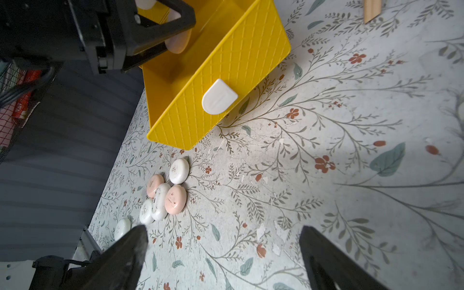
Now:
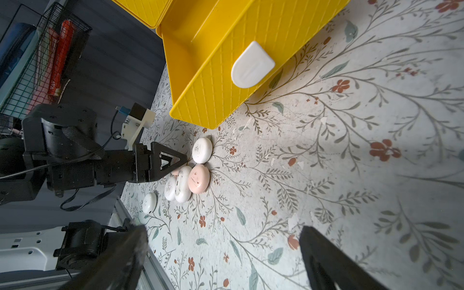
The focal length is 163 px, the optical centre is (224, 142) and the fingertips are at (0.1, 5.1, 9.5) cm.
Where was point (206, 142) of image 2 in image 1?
[183, 163]
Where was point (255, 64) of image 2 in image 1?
[221, 96]
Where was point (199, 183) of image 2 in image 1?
[176, 203]
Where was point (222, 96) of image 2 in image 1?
[195, 121]
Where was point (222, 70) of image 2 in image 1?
[194, 99]
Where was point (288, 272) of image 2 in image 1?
[258, 280]
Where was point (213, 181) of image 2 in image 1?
[190, 201]
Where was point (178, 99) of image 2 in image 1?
[156, 123]
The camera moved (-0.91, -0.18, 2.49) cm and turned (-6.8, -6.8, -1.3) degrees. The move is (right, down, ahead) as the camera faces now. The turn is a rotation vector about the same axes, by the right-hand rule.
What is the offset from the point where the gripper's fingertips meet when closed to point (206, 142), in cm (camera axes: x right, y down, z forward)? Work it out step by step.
In image 1: (183, 163)
Lens distortion: small
With the camera's turn undone = (183, 163) rotated by (6.8, 6.8, 1.3) degrees = (203, 143)
Shift in x = 203 - 206 = -3 px, too small to triangulate
Estimated depth ≈ 30.6 cm
Right of the camera ≈ -3.5 cm
Down from the camera ≈ 0.2 cm
Offset = (right, down, depth) - fingertips = (-3.5, 0.2, 30.6) - (0.1, 5.1, 9.5) = (-3.6, -4.9, 21.1) cm
Between the fingers? no
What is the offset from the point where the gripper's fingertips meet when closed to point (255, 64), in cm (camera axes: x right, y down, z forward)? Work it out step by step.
In image 1: (221, 96)
Lens distortion: small
With the camera's turn undone = (221, 96) rotated by (6.8, 6.8, 1.3) degrees = (242, 74)
Shift in x = 242 - 255 = -13 px
Pixels from centre = 242 - 224 = 18 px
Depth = (focal length · move right - pixels from centre · move ahead) / shift = (163 · (-0.91) - 18 · 2.49) / (-13) = (-148.33 - 44.82) / (-13) = -193.15 / (-13) = 14.9 cm
Right of the camera ≈ 2.8 cm
Down from the camera ≈ -6.6 cm
Offset = (right, down, depth) - fingertips = (2.8, -6.6, 14.9) - (0.1, 5.1, 9.5) = (2.7, -11.7, 5.4) cm
Between the fingers? no
